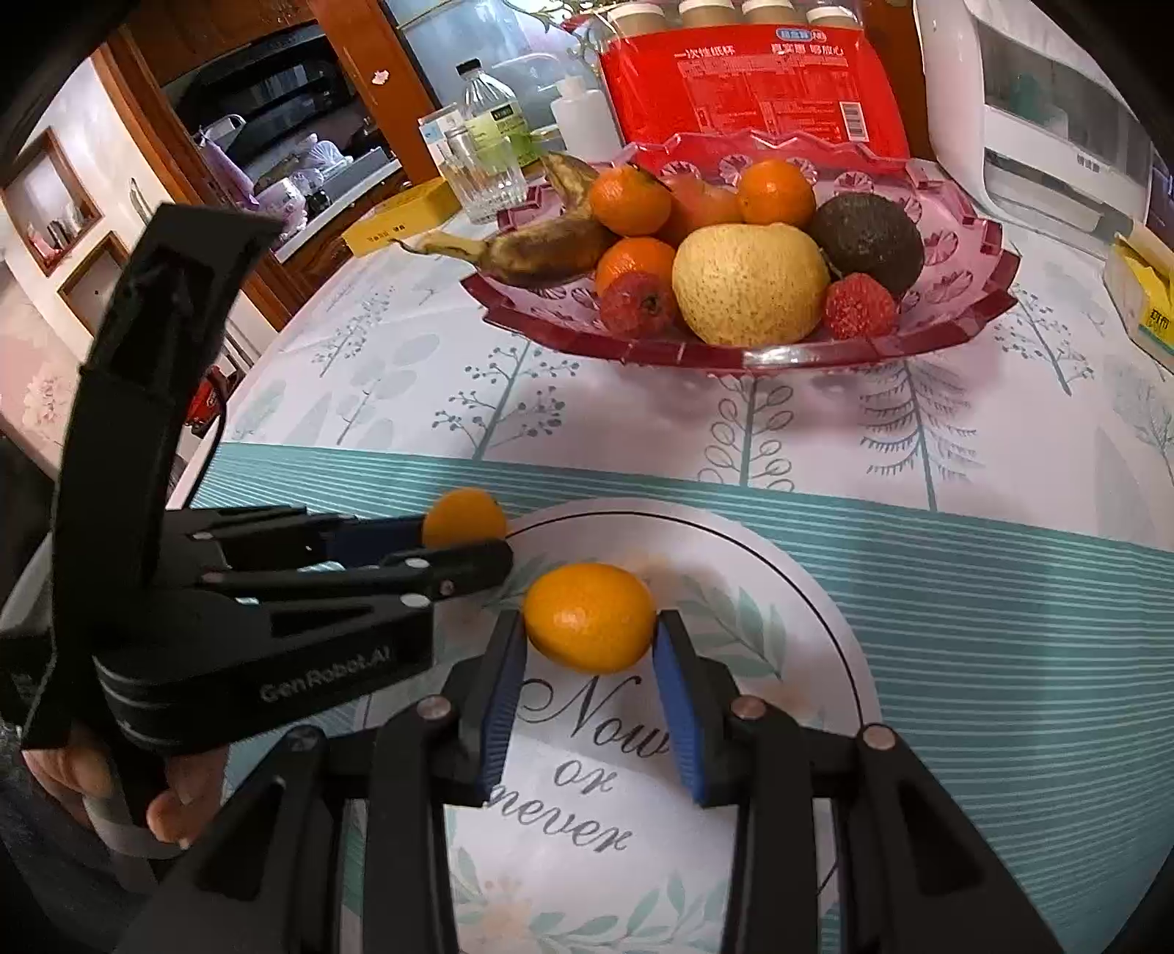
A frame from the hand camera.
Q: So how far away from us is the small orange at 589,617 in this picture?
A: 109 millimeters
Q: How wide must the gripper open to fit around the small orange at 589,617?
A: 36 millimeters
